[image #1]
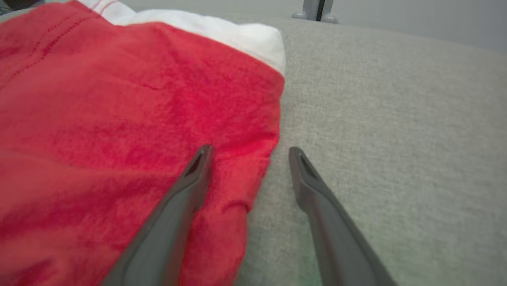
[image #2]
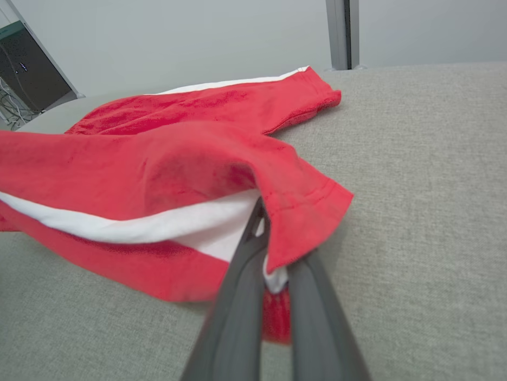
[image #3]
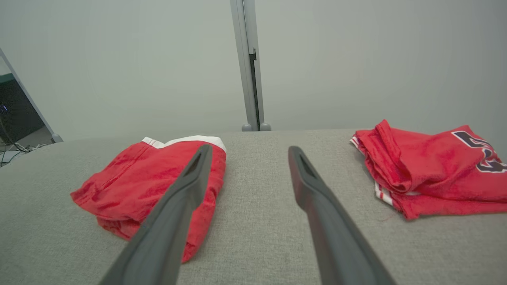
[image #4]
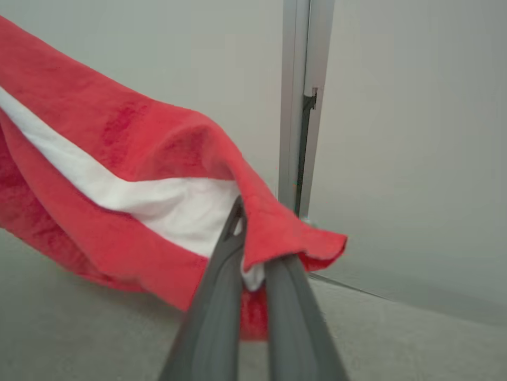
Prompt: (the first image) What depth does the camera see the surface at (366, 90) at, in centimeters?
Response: It's about 14.0 centimeters away.

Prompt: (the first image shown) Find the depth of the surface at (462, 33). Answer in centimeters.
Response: That's 37.4 centimeters.

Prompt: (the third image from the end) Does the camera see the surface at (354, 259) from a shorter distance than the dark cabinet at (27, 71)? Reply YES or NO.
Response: YES.

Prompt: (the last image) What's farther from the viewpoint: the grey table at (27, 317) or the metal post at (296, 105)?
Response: The farther one is the metal post.

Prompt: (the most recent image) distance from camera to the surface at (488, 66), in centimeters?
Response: 31.5 centimeters or so.

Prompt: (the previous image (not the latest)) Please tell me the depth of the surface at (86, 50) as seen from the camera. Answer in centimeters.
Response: Estimated at 68.8 centimeters.

